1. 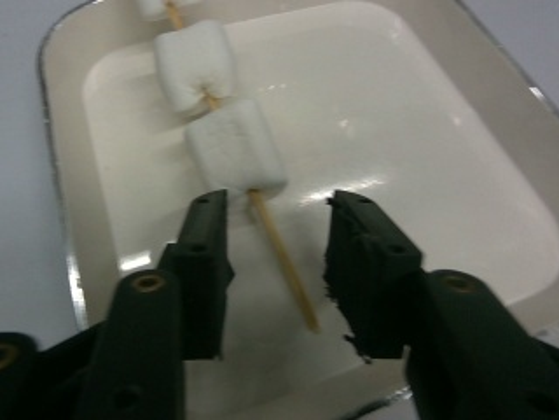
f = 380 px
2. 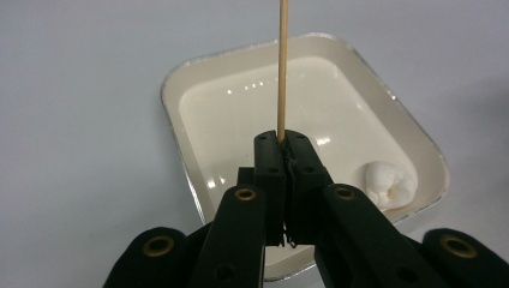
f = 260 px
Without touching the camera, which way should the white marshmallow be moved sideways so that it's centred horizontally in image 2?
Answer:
left
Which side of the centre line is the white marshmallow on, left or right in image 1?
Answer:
left
